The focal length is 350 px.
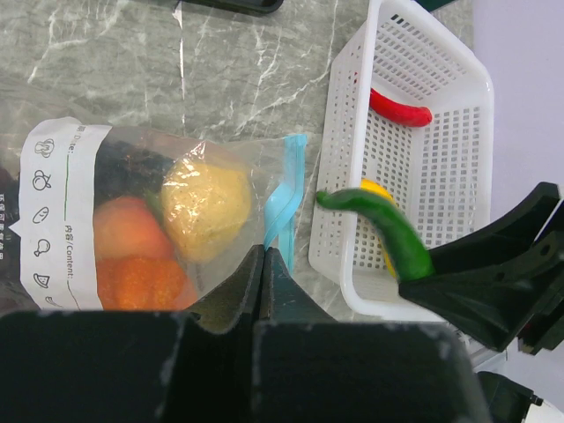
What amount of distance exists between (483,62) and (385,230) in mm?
658

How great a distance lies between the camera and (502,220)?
0.830 feet

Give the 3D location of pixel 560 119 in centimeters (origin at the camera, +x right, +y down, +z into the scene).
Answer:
(49.6, -16.7, 60.3)

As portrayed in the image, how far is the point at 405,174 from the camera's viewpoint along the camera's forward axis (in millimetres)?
530

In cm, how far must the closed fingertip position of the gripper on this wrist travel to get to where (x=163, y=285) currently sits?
10.4

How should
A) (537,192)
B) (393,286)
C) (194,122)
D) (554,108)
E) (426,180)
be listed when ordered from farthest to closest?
(554,108), (426,180), (393,286), (194,122), (537,192)

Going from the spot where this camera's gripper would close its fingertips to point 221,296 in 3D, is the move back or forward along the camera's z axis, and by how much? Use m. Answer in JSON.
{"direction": "back", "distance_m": 0.059}

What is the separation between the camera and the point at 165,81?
0.333 m

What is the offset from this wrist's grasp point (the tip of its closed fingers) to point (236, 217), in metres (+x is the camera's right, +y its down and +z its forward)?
(-0.030, -0.015, 0.128)

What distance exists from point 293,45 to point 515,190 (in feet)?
1.748

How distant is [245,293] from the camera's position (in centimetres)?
9.2

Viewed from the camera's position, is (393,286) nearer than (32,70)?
No

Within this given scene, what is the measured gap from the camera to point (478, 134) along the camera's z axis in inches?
19.27

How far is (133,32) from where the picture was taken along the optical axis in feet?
1.042

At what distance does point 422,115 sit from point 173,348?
1.801ft

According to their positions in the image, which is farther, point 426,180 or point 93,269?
point 426,180

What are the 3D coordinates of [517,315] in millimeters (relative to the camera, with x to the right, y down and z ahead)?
(157, 68, 226)

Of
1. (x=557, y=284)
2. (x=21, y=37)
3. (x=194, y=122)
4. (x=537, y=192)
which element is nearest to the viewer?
(x=557, y=284)

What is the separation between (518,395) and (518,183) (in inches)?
16.17

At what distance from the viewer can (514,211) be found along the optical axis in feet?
0.816

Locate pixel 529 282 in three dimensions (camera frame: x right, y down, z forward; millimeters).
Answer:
(152, 42, 208)

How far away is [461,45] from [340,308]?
377mm

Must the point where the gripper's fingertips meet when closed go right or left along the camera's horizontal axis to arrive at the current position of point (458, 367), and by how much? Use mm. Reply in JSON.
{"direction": "right", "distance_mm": 22}

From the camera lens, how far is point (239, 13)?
38.2cm

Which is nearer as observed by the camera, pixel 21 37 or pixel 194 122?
pixel 21 37

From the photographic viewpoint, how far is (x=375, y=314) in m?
0.338

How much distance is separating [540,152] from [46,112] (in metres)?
0.759
